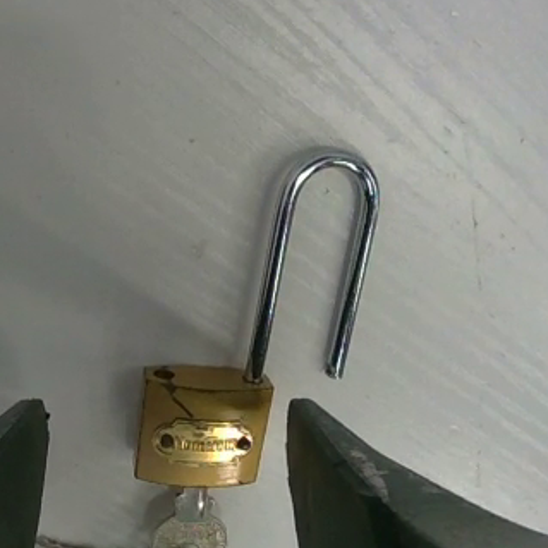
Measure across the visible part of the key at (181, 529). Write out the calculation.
Real size ≈ 1.7 cm
Edge pixels: (157, 529), (224, 529)
Size in pixels = 224 - 157 = 67 px
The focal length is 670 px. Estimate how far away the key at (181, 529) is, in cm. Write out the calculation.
Distance from the camera = focal length × real size / size in pixels = 670 × 1.7 / 67 = 17.0 cm
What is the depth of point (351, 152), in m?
0.145
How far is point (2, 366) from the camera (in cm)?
15.5
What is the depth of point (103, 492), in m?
0.169
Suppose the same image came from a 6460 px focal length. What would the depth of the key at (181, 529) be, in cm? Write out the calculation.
Distance from the camera = focal length × real size / size in pixels = 6460 × 1.7 / 67 = 163.9 cm
